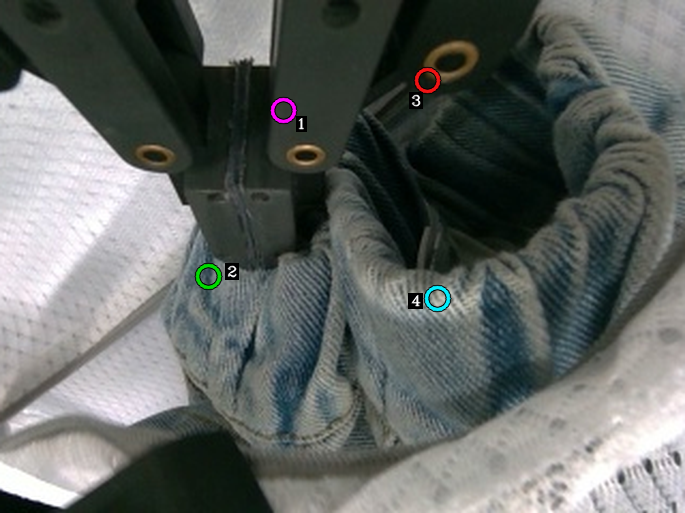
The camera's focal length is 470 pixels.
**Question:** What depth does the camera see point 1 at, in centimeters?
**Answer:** 6.1

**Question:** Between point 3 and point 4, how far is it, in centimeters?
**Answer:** 3.0

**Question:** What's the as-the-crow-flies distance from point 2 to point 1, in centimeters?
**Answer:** 6.5

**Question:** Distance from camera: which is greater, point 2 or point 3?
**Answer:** point 2

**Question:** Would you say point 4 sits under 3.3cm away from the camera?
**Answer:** no

